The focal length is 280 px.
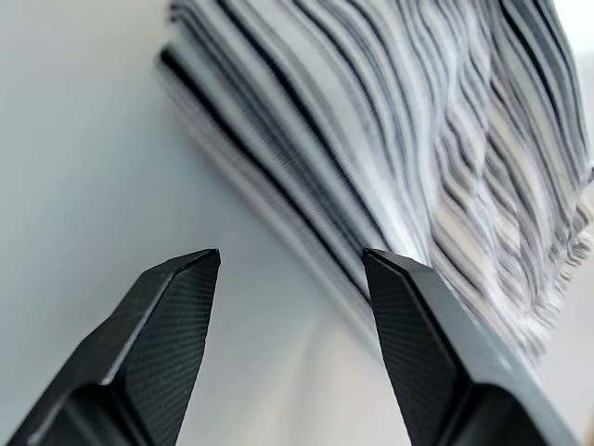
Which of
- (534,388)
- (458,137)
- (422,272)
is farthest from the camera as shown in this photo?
(458,137)

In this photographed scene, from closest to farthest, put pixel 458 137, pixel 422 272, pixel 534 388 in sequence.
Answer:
pixel 534 388
pixel 422 272
pixel 458 137

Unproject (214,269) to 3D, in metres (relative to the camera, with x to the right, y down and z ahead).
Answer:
(-0.026, 0.010, 0.090)

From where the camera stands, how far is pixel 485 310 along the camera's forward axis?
0.17m

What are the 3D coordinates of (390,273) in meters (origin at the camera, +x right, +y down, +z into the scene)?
(0.025, 0.009, 0.075)

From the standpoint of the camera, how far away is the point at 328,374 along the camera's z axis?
126 mm

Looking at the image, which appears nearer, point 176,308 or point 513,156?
point 176,308

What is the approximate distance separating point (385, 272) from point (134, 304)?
0.204ft

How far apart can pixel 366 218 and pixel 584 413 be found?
408 millimetres

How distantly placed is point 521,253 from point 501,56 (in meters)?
0.12

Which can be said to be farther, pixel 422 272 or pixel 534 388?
pixel 422 272

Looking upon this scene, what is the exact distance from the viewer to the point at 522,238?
0.623 ft

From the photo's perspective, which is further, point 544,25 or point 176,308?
point 544,25

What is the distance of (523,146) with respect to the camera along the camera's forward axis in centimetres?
17.2

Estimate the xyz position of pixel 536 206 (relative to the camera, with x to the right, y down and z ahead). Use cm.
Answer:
(16.1, -2.2, 18.7)

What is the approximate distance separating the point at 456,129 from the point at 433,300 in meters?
0.12

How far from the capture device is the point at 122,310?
60 millimetres

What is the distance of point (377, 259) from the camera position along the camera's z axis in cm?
8.4

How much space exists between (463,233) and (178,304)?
0.499 ft

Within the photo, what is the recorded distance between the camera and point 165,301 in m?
0.06

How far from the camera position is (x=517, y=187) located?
178 millimetres

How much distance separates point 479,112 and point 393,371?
0.485 ft

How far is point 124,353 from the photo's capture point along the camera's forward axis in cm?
5.3
